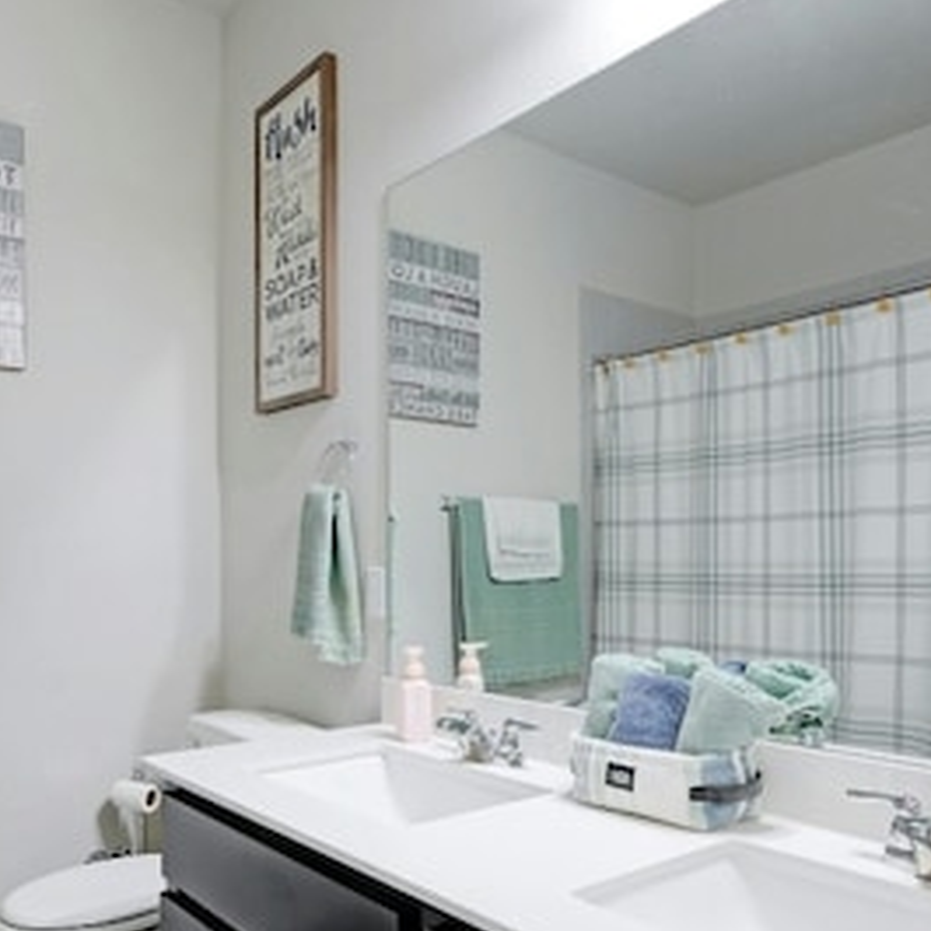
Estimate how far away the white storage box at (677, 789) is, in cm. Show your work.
Opposite edges: (571, 778), (761, 794)
Real size ~ 24.3 cm
Apparent size = sqrt((761 - 571)**2 + (794 - 778)**2) = 191 px
Focal length ~ 890 px
Distance from the camera = focal length * real size / apparent size = 890 * 24.3 / 191 = 113.2 cm
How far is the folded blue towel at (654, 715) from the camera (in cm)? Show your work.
Opposite edges: (658, 672), (639, 747)
Real size ~ 10.8 cm
Apparent size = sqrt((658 - 639)**2 + (747 - 672)**2) = 77 px
Distance from the camera = focal length * real size / apparent size = 890 * 10.8 / 77 = 124.8 cm
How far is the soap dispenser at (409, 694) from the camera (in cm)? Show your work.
Opposite edges: (410, 645), (413, 743)
Real size ~ 19.2 cm
Apparent size = sqrt((413 - 410)**2 + (743 - 645)**2) = 98 px
Distance from the camera = focal length * real size / apparent size = 890 * 19.2 / 98 = 174.4 cm
